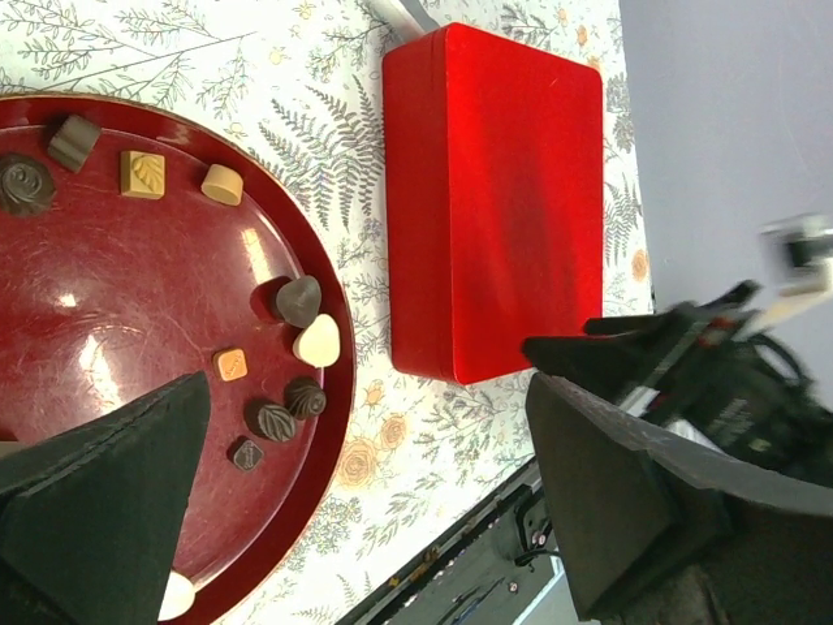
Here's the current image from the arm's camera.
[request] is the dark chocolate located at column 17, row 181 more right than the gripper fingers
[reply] No
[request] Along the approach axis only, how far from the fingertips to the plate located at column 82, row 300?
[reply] 11.5 cm
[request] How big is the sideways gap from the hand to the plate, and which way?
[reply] Left: 15.5 cm
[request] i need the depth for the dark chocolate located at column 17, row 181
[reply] 25.9 cm
